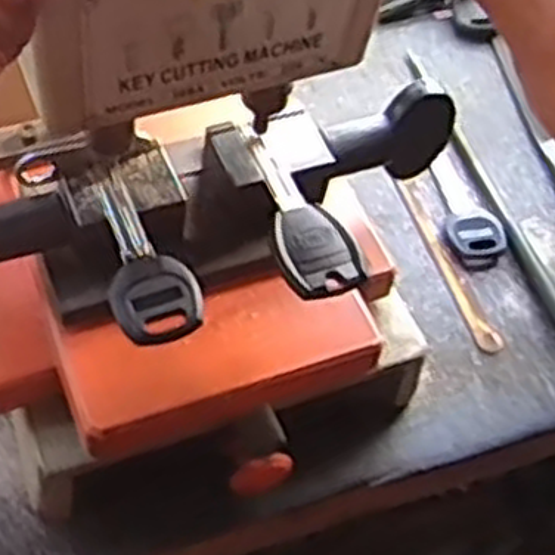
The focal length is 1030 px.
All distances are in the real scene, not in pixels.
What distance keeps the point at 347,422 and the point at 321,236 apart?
112 millimetres

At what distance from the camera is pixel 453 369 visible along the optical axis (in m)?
0.44

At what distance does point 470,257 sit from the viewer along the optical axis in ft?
1.54

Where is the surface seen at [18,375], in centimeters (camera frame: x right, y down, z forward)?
(-8.8, 3.4, 34.9)

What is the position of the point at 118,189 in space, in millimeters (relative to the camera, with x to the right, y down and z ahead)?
(-52, -29, 336)

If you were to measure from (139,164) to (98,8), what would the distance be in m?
0.10

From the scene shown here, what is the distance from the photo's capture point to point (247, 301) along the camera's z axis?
355 millimetres

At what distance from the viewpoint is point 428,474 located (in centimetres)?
42.2

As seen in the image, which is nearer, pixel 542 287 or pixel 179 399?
pixel 179 399

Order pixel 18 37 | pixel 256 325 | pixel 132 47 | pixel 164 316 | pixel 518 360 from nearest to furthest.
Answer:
pixel 18 37 < pixel 132 47 < pixel 164 316 < pixel 256 325 < pixel 518 360

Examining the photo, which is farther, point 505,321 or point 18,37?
point 505,321

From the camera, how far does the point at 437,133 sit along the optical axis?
1.250ft

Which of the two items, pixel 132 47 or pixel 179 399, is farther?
pixel 179 399

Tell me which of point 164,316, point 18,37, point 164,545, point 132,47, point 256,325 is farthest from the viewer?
point 164,545

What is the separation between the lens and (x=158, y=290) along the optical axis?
314 mm

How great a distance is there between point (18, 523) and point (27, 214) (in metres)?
0.12

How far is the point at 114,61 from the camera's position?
27.1 centimetres

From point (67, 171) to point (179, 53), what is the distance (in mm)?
75

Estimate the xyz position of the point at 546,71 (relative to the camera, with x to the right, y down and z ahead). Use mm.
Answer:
(67, -52, 261)

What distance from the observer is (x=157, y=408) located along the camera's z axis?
328 millimetres

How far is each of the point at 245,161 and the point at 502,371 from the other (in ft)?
0.53

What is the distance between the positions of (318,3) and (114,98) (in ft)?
0.21

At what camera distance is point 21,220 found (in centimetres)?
32.9
